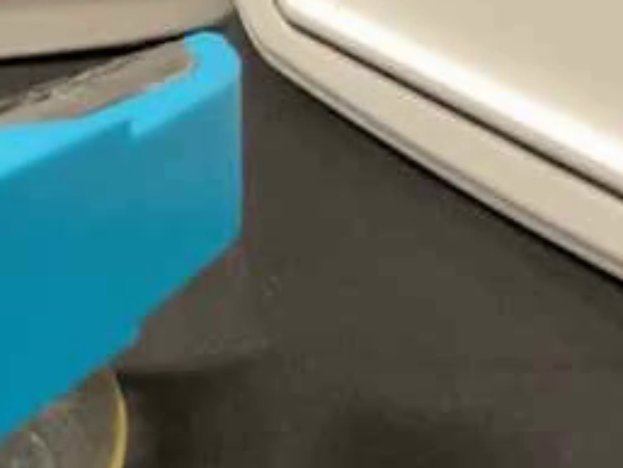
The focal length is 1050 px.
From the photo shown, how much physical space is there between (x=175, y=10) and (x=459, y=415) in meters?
0.214

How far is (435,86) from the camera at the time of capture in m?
0.313

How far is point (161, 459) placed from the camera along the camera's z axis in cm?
24.1

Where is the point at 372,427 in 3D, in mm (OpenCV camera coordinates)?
(14, 45, 249)

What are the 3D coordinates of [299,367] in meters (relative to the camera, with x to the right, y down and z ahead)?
(-0.003, 0.033, 0.265)

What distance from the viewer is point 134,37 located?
1.321ft

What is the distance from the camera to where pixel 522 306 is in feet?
0.930

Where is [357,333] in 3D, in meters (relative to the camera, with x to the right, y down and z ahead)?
(0.012, 0.026, 0.274)

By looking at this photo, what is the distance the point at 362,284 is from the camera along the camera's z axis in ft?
0.953

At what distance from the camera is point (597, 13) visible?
266 mm

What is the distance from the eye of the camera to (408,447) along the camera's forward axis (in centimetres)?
24.4

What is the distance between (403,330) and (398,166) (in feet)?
0.256

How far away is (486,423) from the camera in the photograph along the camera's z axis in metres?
0.250

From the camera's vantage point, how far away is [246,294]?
28.6 cm
